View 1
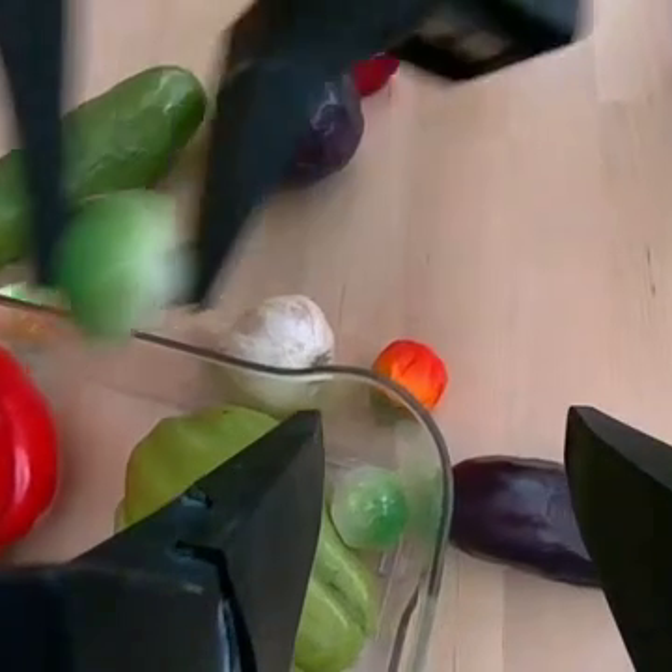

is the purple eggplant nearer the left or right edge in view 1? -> Right.
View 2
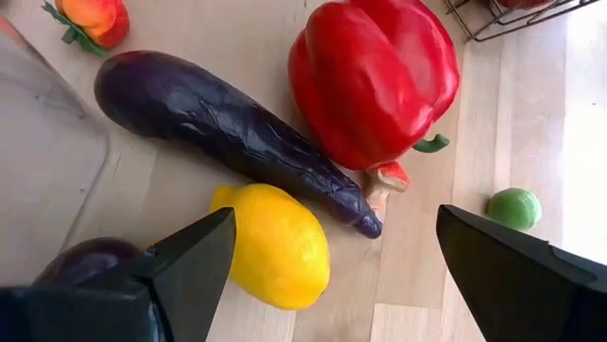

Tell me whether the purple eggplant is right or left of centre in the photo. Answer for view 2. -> Left.
